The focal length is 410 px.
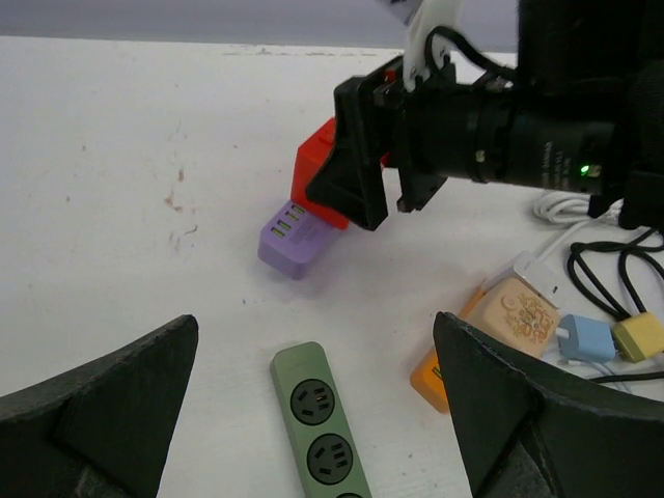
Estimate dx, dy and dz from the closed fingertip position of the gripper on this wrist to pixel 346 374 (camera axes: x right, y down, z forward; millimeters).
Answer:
(15, 88, 226)

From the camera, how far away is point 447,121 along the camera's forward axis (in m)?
0.232

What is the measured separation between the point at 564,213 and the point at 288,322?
0.355 metres

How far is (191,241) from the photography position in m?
0.398

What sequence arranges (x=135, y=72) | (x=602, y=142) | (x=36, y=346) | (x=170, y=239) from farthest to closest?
(x=135, y=72)
(x=170, y=239)
(x=36, y=346)
(x=602, y=142)

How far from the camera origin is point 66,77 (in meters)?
0.448

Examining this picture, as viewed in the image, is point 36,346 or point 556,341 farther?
point 556,341

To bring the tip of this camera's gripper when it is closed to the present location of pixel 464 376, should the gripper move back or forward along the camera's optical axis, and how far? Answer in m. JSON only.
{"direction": "back", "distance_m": 0.034}

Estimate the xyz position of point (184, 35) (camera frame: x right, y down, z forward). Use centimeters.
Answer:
(-20.9, -29.2, 54.0)

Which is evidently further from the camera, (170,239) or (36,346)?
(170,239)

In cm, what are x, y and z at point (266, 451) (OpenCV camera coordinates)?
(-6.0, 16.6, 33.4)

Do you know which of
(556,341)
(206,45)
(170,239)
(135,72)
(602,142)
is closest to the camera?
(602,142)

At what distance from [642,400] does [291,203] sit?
1.009ft

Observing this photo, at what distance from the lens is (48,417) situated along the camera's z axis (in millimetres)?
69

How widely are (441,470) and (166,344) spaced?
0.323 metres

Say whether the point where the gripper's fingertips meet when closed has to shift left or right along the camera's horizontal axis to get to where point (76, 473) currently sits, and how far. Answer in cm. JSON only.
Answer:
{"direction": "left", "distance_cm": 4.2}

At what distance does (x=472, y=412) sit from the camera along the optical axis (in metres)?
0.109

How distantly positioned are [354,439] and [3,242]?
0.361 metres

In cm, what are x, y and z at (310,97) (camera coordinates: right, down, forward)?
(-3.5, -19.6, 50.9)

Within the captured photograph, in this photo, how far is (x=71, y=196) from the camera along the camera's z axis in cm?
39.2

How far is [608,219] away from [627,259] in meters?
0.057

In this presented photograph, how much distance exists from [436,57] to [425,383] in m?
0.261

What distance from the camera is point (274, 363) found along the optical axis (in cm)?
33.7

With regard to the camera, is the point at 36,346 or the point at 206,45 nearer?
the point at 36,346

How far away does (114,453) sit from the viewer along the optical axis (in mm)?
89

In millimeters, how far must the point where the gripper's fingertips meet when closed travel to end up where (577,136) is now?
157

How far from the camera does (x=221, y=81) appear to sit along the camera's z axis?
19.31 inches
